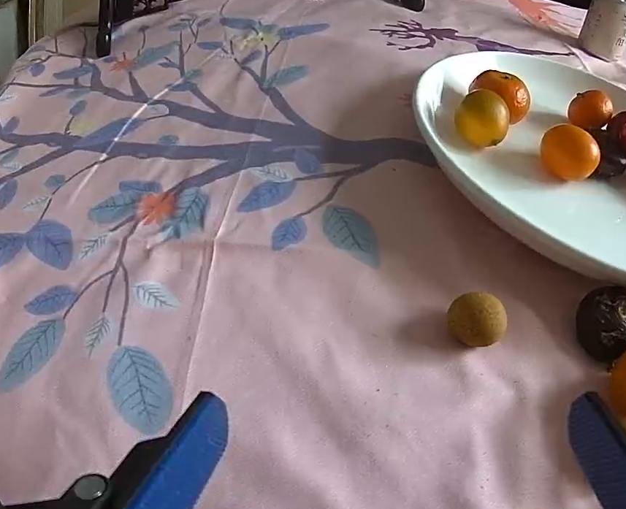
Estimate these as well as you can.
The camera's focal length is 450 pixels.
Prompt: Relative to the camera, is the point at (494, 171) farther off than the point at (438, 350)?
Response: Yes.

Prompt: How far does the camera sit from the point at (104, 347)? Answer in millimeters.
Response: ~184 mm.

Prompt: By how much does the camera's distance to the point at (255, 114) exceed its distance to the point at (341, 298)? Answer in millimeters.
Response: ~101 mm.

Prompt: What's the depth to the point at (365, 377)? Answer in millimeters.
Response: ~178 mm.

